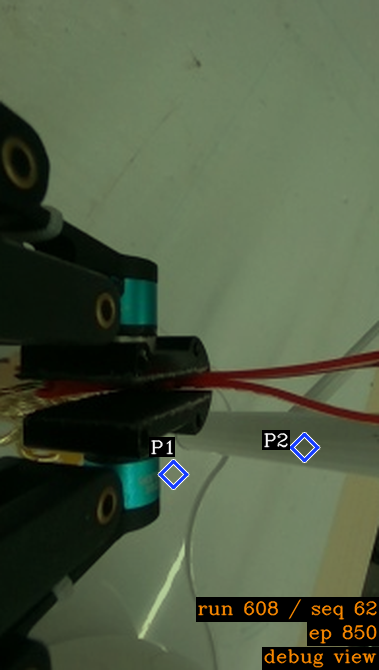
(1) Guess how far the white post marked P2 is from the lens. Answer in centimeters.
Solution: 15
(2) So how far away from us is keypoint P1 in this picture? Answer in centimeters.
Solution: 21
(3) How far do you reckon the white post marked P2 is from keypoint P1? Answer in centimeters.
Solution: 9
